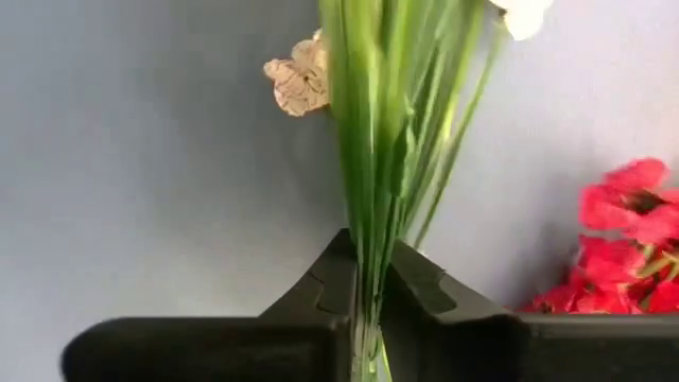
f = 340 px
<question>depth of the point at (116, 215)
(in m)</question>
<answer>0.103</answer>
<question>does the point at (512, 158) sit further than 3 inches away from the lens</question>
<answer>Yes</answer>
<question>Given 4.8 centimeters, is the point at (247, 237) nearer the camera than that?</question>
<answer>No</answer>
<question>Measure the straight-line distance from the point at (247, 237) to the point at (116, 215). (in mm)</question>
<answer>39</answer>
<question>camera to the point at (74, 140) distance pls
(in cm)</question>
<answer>9.5</answer>
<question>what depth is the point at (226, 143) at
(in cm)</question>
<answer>10.4</answer>
